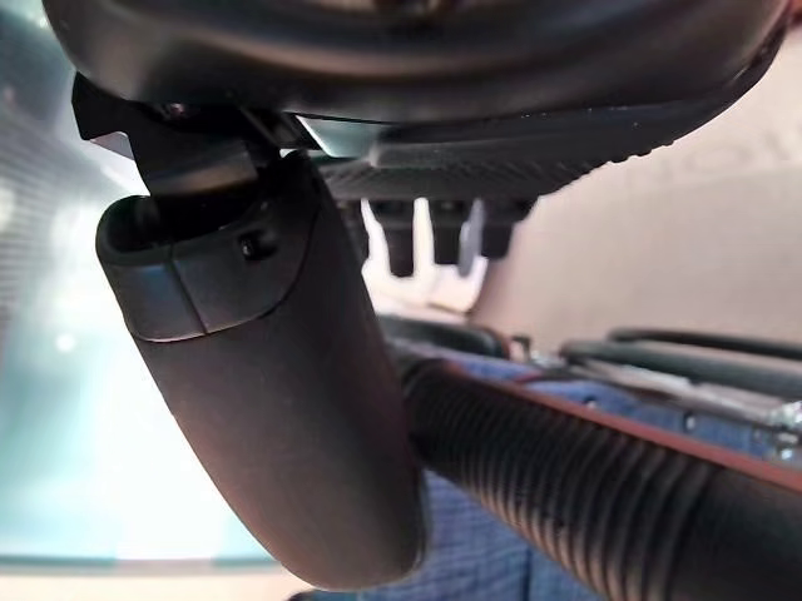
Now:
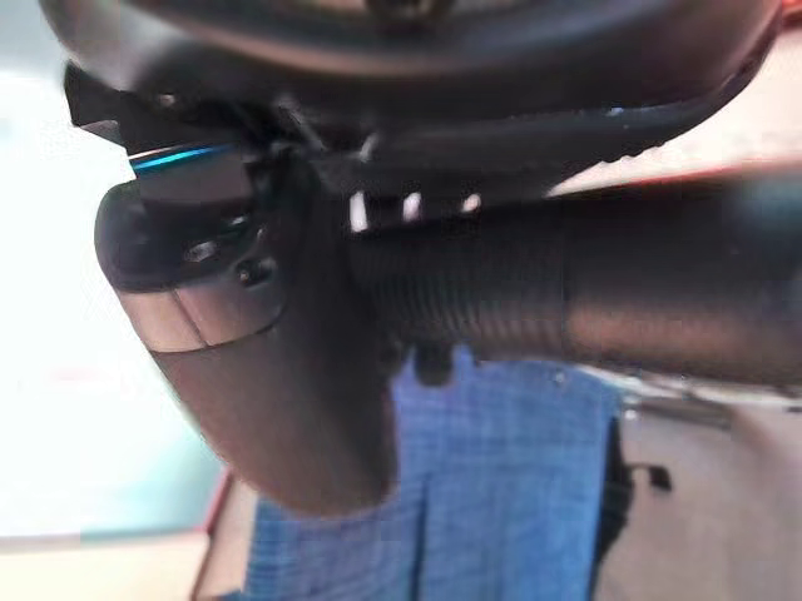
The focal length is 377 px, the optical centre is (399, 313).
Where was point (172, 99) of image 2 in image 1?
on the gripper
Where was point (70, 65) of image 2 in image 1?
on the gripper
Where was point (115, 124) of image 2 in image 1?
on the gripper
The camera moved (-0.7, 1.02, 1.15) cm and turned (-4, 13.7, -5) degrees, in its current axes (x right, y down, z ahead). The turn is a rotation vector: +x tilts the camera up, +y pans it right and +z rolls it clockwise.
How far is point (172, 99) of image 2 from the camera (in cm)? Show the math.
Match in image 1: it moves with the camera, so can't triangulate
Depth by eye ≈ 5.1 cm
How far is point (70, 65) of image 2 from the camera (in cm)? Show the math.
Match in image 1: it moves with the camera, so can't triangulate
Depth by eye ≈ 5.1 cm
